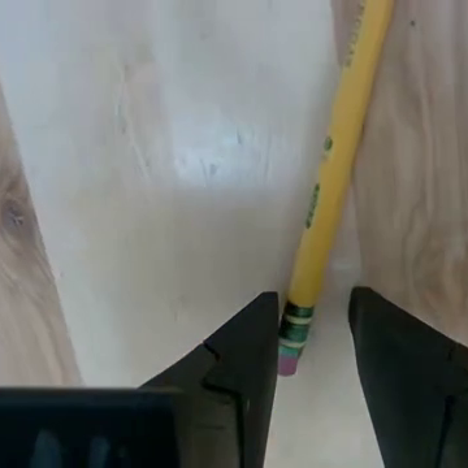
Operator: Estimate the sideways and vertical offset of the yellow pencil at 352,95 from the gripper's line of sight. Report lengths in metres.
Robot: 0.004 to the right / 0.053 up
